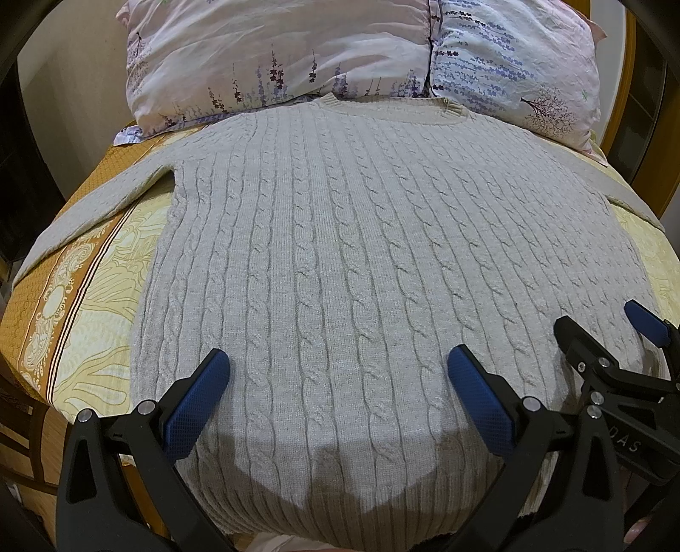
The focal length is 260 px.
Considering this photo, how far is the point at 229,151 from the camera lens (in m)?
0.23

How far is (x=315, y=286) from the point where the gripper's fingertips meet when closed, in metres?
0.03

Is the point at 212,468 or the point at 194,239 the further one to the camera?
the point at 194,239

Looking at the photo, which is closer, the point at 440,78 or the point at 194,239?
the point at 194,239

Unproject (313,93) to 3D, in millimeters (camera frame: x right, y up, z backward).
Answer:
(-40, 282, -334)

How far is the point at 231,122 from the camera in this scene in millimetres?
285

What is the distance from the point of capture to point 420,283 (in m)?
0.13

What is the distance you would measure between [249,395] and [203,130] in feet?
1.11

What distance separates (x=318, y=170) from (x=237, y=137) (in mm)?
137

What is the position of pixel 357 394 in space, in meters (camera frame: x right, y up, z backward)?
(0.008, -0.050, -0.102)

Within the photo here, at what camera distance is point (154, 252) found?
0.15 m

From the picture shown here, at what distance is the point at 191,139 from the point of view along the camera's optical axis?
26.7cm

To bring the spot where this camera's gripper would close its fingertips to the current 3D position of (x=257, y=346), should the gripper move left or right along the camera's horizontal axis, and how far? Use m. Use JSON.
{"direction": "left", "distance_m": 0.037}

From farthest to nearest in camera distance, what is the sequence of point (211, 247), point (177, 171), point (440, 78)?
1. point (440, 78)
2. point (177, 171)
3. point (211, 247)

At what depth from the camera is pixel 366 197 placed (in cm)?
17.9

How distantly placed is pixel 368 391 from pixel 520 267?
0.404 feet

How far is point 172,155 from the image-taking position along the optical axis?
9.57 inches

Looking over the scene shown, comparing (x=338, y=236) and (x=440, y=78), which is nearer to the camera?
(x=338, y=236)

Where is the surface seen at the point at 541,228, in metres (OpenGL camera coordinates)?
(0.164, 0.039, -0.163)

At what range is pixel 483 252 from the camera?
148 mm

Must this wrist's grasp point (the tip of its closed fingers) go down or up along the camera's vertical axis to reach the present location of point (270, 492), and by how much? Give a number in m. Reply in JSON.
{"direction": "down", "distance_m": 0.051}

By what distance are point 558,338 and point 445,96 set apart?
38.1cm

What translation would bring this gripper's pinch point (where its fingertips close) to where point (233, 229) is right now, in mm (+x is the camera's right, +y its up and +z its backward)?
(-68, 65, -28)

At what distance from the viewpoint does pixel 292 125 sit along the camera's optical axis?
0.27 metres

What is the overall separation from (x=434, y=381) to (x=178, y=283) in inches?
5.72

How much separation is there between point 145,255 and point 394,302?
176mm

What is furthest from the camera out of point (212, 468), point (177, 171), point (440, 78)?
point (440, 78)
